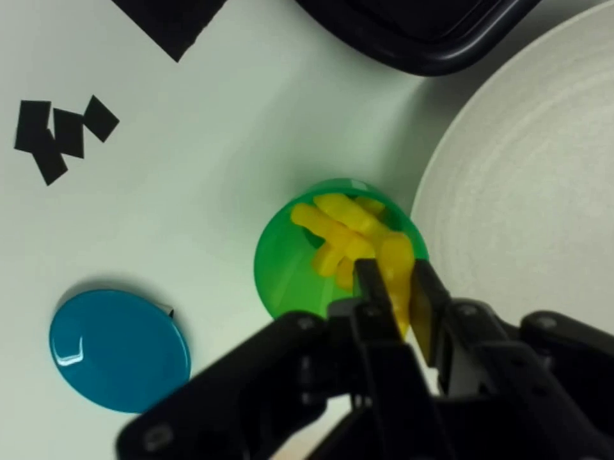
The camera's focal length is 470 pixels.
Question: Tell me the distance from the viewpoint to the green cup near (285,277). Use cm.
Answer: 23.9

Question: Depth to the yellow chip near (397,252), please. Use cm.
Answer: 16.8

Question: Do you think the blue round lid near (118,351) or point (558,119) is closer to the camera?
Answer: point (558,119)

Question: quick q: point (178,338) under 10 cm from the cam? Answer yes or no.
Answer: No.

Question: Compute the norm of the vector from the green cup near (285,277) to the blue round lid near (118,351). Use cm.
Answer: 15.2

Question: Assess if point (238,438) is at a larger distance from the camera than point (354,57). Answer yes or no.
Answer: No.

